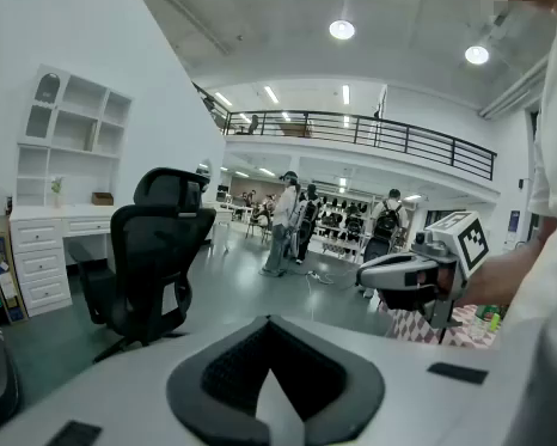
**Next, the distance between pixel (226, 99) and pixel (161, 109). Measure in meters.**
about 7.020 meters

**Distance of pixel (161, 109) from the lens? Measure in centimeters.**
about 177.0 centimeters

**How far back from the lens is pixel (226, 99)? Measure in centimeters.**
about 722.0 centimeters

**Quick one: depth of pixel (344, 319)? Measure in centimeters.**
about 189.5 centimeters

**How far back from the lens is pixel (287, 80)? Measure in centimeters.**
about 580.4 centimeters

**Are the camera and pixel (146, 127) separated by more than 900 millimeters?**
yes

